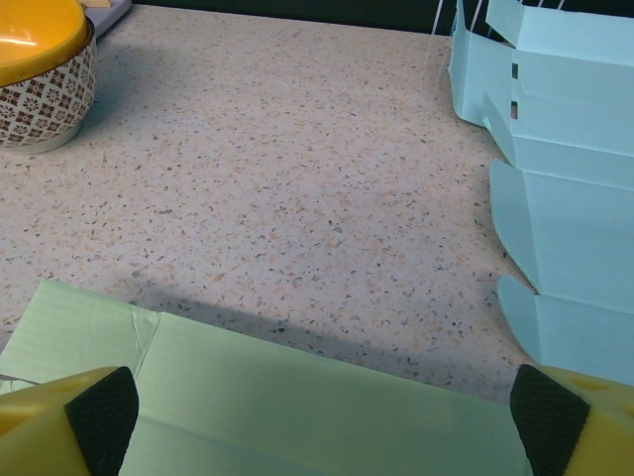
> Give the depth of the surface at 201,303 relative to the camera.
19.1 cm.
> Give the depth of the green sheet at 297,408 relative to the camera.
14.4 cm.
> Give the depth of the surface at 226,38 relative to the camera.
37.0 cm.
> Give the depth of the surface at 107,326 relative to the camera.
14.6 cm.
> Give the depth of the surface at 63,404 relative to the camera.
7.1 cm.
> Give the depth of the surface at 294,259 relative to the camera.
21.0 cm.
